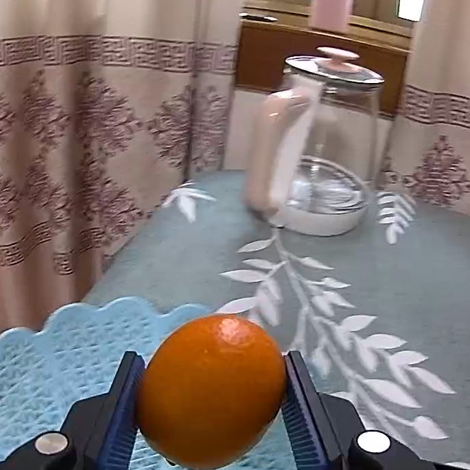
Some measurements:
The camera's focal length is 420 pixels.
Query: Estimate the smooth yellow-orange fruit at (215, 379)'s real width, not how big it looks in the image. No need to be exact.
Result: about 3 centimetres
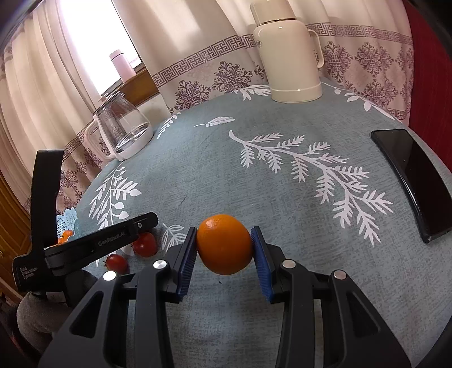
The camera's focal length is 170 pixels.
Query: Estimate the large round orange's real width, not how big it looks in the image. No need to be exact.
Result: about 3 centimetres
